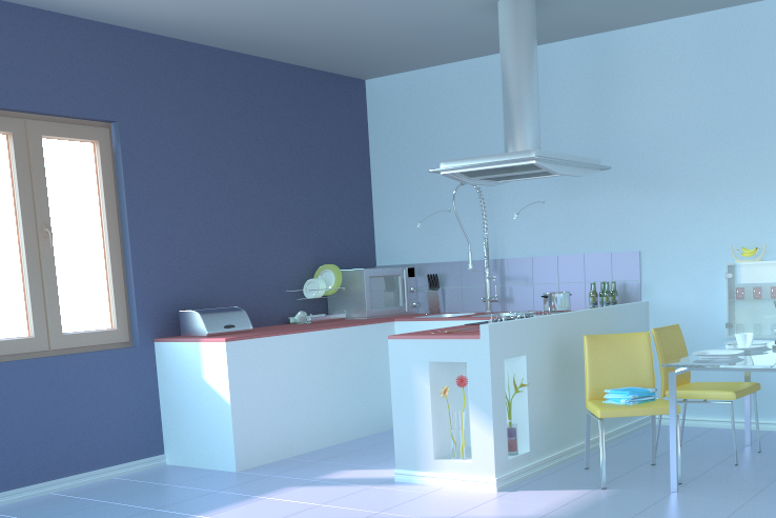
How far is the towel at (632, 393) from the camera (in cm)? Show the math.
Edges: (604, 395), (655, 392)
Actual size ≈ 25.3 cm
Apparent size = √((655 - 604)² + (395 - 392)²) = 51 px
Focal length ≈ 930 px
Depth = focal length × actual size / apparent size = 930 × 25.3 / 51 = 461.4 cm
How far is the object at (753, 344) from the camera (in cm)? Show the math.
Edges: (725, 344), (774, 343)
Actual size ≈ 26.0 cm
Apparent size = √((774 - 725)² + (344 - 343)²) = 49 px
Depth = focal length × actual size / apparent size = 930 × 26.0 / 49 = 493.5 cm
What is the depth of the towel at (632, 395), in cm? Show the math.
Edges: (603, 396), (654, 395)
Actual size ≈ 25.2 cm
Apparent size = √((654 - 603)² + (396 - 395)²) = 51 px
Depth = focal length × actual size / apparent size = 930 × 25.2 / 51 = 459.5 cm
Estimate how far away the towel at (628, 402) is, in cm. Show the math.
Edges: (602, 404), (656, 400)
Actual size ≈ 26.3 cm
Apparent size = √((656 - 602)² + (404 - 400)²) = 54 px
Depth = focal length × actual size / apparent size = 930 × 26.3 / 54 = 452.9 cm
